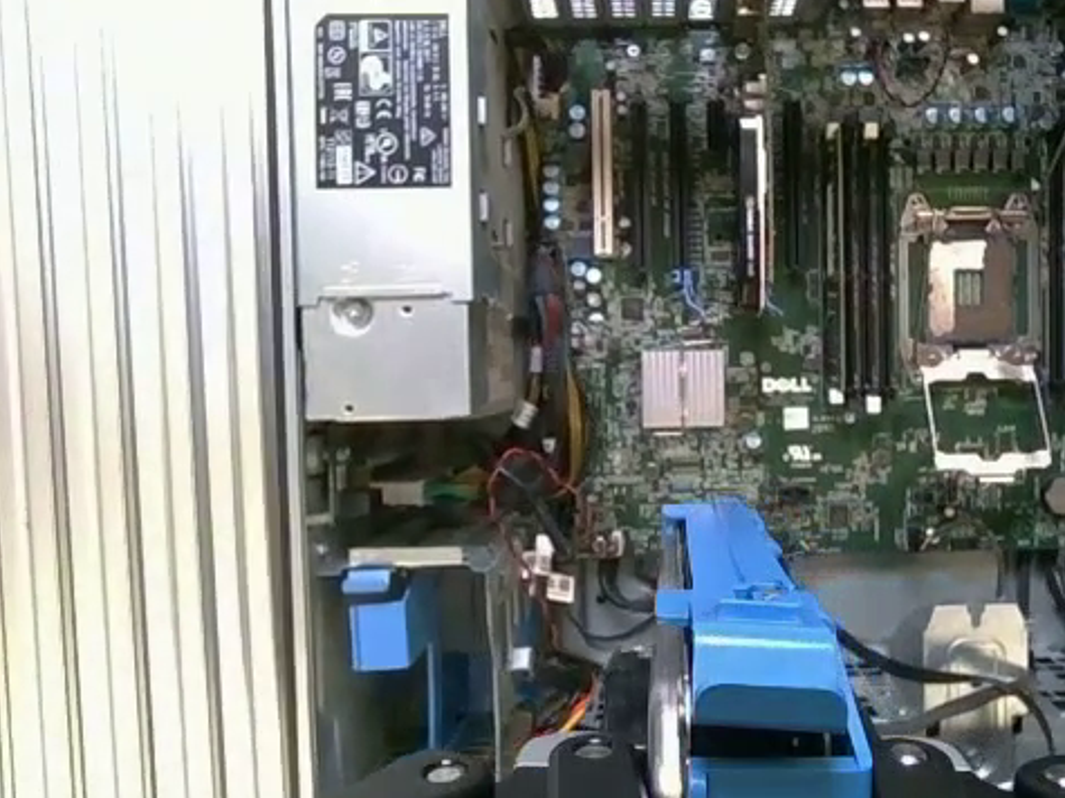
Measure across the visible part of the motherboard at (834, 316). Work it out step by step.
Actual span ≈ 29.4 cm
Edge pixels: (828, 19), (839, 550)
Apparent span = √((839 − 828)² + (550 − 19)²) = 531 px
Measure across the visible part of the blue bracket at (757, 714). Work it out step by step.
Actual span ≈ 1.9 cm
Edge pixels: (691, 721), (856, 704)
Apparent span = √((856 − 691)² + (721 − 704)²) = 166 px
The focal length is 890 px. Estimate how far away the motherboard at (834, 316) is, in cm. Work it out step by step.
Depth = focal length × actual span ÷ apparent span = 890 × 29.4 ÷ 531 = 49.3 cm
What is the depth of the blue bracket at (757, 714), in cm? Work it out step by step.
Depth = focal length × actual span ÷ apparent span = 890 × 1.9 ÷ 166 = 10.2 cm
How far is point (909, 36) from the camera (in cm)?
47.3
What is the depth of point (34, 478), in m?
0.522
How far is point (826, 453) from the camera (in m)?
0.497
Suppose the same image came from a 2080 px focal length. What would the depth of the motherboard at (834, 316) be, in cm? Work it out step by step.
Depth = focal length × actual span ÷ apparent span = 2080 × 29.4 ÷ 531 = 115.2 cm
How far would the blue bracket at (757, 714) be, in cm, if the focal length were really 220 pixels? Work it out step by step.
Depth = focal length × actual span ÷ apparent span = 220 × 1.9 ÷ 166 = 2.5 cm
